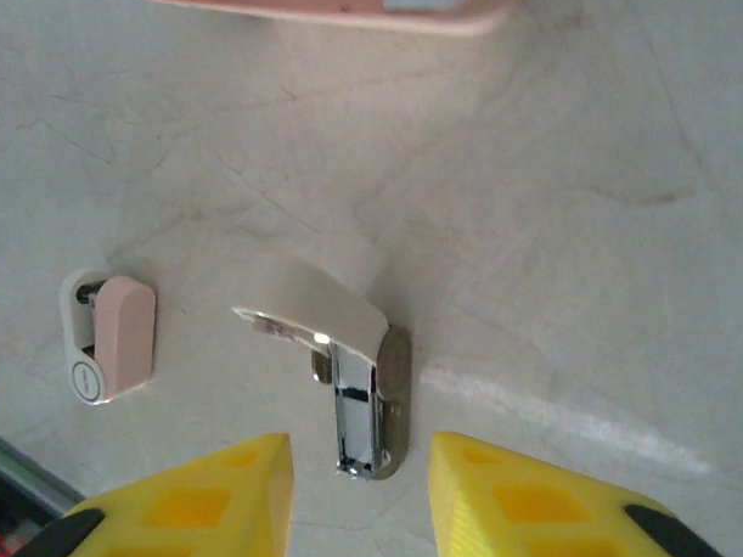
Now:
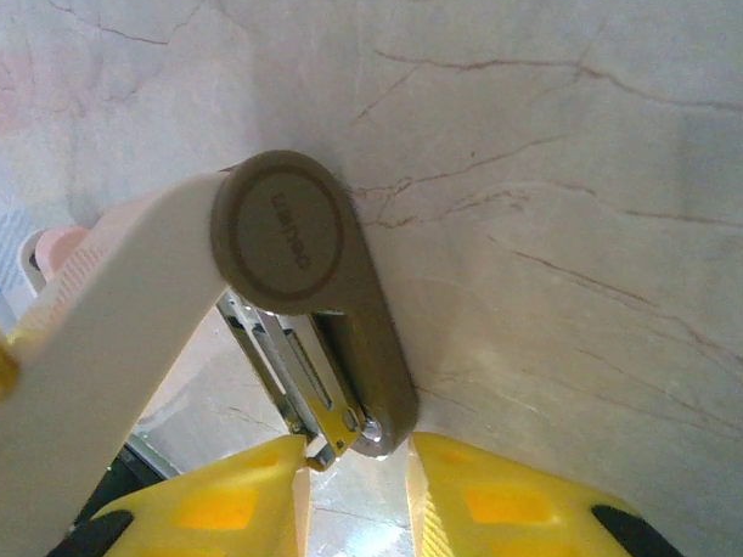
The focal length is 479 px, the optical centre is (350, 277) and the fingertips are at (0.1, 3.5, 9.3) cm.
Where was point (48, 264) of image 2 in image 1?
[115, 310]
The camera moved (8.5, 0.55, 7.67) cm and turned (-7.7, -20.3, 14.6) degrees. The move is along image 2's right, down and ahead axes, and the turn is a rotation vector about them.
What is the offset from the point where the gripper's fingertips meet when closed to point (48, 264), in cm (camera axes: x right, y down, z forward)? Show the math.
Match in image 1: (115, 310)
Lens distortion: small
Corrected for the turn = (115, 310) rotated by (7.7, 20.3, -14.6) degrees = (307, 278)
Disparity in x = 307 - 48 = 259 px
Pixels from centre = 307 - 350 = -43 px
Depth = (focal length * move right - pixels from centre * move ahead) / disparity = (479 * 8.5 - (-43) * 7.67) / 259 = (4071.5 - (-329.81)) / 259 = 4401.31 / 259 = 17.0 cm
Right of the camera: about -10.9 cm
Down from the camera: about -0.5 cm
Offset = (right, down, depth) - fingertips = (-10.9, -0.5, 17.0) - (0.1, 3.5, 9.3) = (-11.0, -4.0, 7.7) cm
Between the fingers? no
